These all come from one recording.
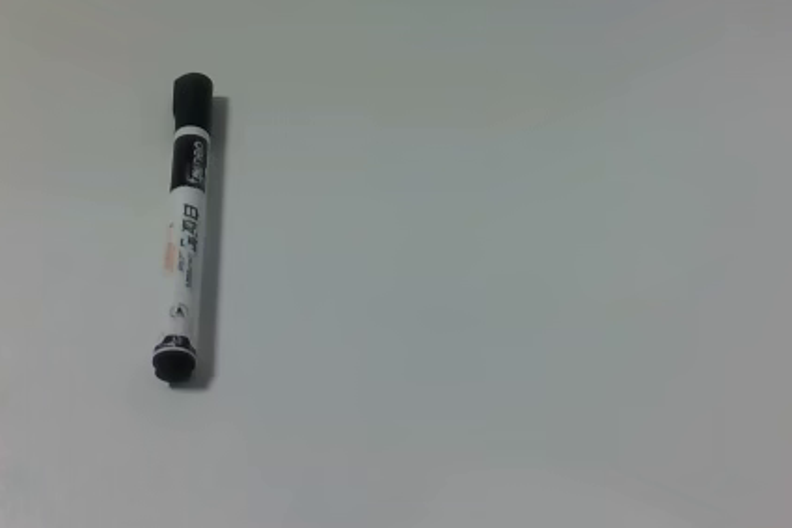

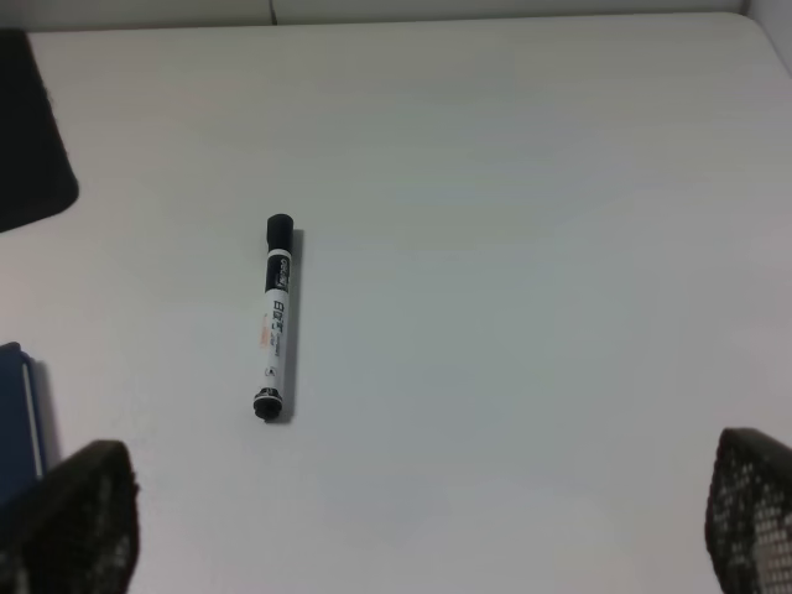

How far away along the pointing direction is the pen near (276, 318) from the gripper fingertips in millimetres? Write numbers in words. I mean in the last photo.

two hundred ninety-five millimetres

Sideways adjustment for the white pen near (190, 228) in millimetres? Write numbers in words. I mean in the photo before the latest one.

seventy millimetres left

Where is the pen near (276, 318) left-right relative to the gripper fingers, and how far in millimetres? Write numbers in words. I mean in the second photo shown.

seventy-one millimetres left

